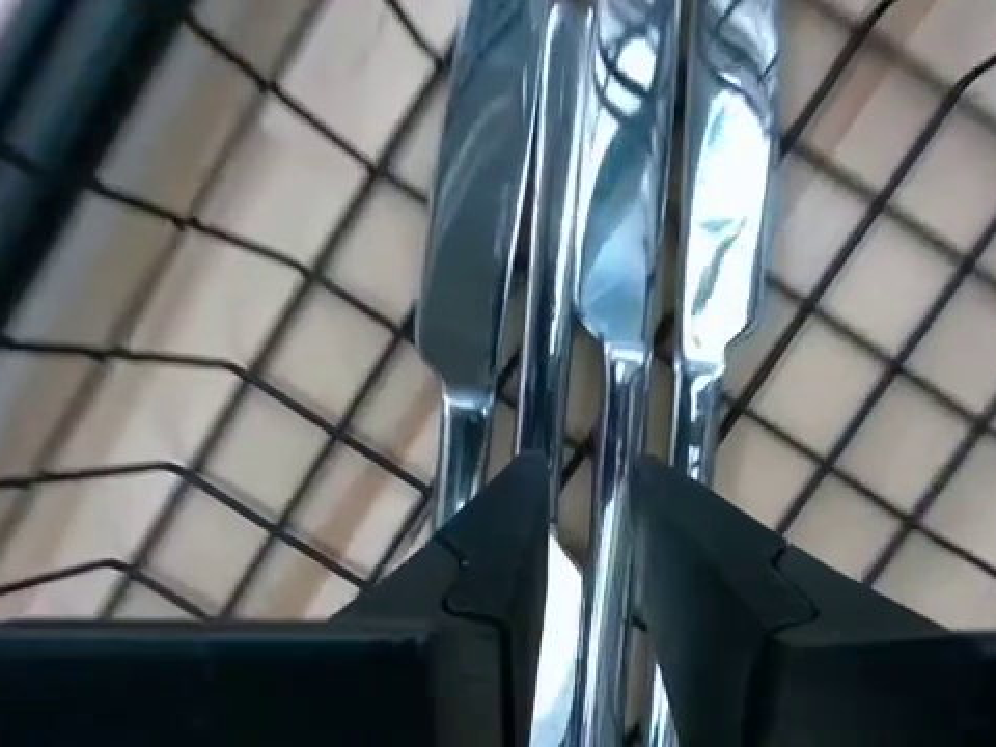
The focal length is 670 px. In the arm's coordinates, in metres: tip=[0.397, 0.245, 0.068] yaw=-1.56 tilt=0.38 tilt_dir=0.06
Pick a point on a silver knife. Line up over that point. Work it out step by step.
Silver knife: at (729, 115)
Where the gripper would land: (578, 471)
Offset right in the picture ≈ 0.030 m
Offset up in the picture ≈ 0.075 m
Picture right, in the arm's axes = (cos(yaw), sin(yaw)) = (cos(-1.56), sin(-1.56)) = (0.011, -1.000)
Picture up, in the arm's axes = (-sin(yaw), cos(yaw)) = (1.000, 0.011)
Move = offset right × picture right + offset up × picture up = 0.030 × (0.011, -1.000) + 0.075 × (1.000, 0.011) = (0.075, -0.029) m
Target = tip + move = (0.397, 0.245) + (0.075, -0.029) = (0.472, 0.216) m
Distance to move = √(0.075² + (-0.029)²) = 0.080 m
Already lined up (within 0.02 m)? 0.080 ≥ 0.02, so no
